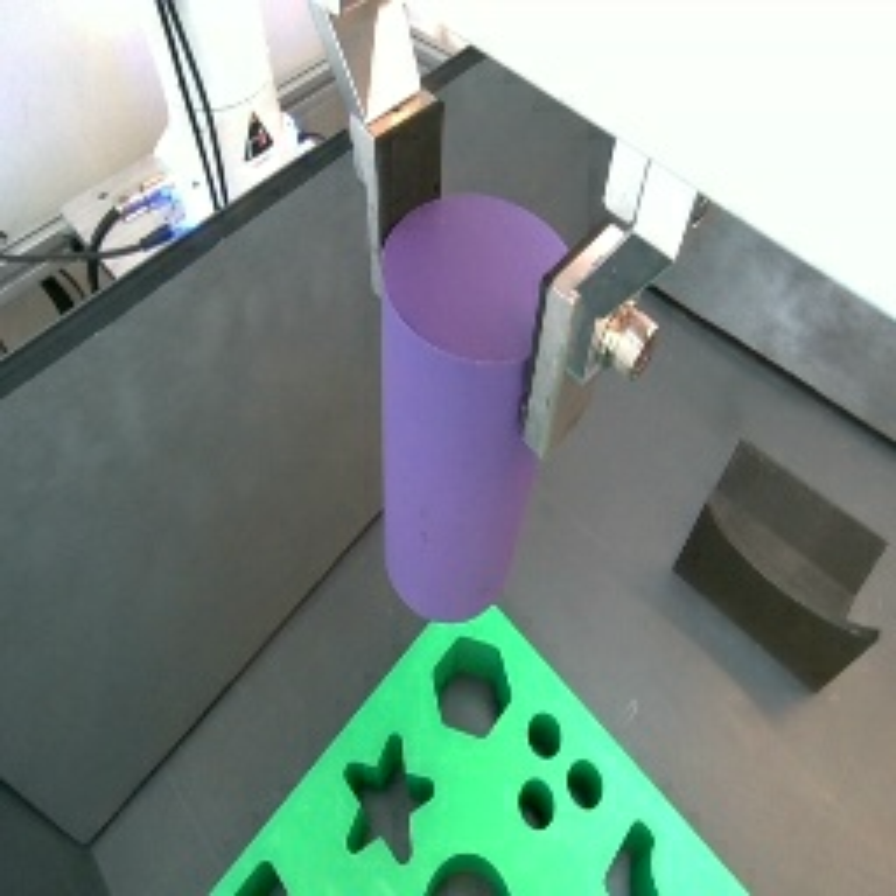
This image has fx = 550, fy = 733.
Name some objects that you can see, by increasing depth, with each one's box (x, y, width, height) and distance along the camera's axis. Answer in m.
green shape sorter board: [214, 609, 532, 287], 0.332 m
black curved block: [676, 441, 210, 249], 0.454 m

